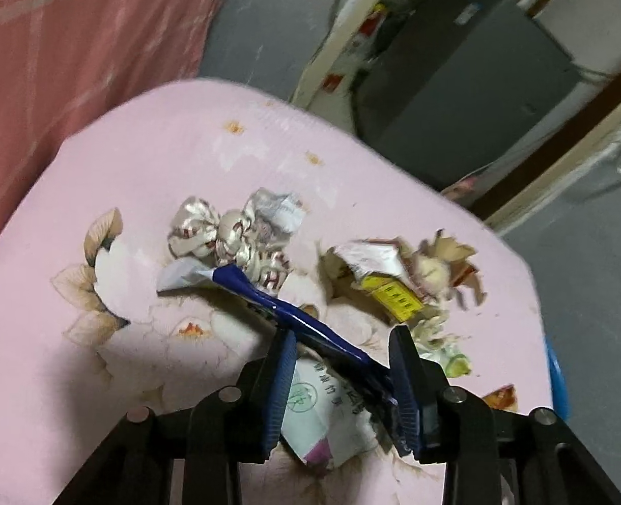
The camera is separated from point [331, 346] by 13 centimeters.
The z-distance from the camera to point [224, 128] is 21 centimeters.
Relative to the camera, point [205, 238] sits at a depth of 14 centimeters.
